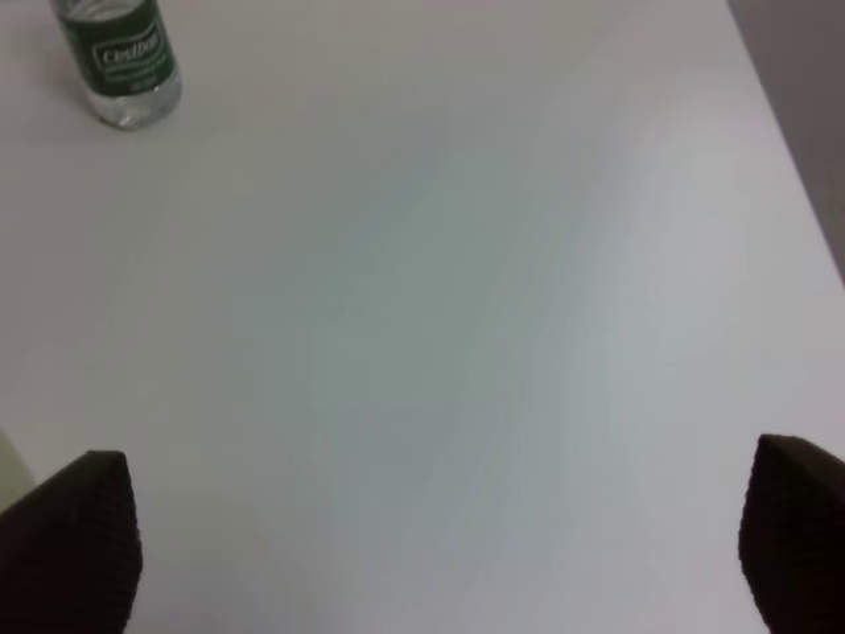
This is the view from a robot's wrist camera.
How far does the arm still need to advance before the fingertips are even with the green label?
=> 38.2 cm
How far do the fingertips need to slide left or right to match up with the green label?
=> Left: 15.9 cm
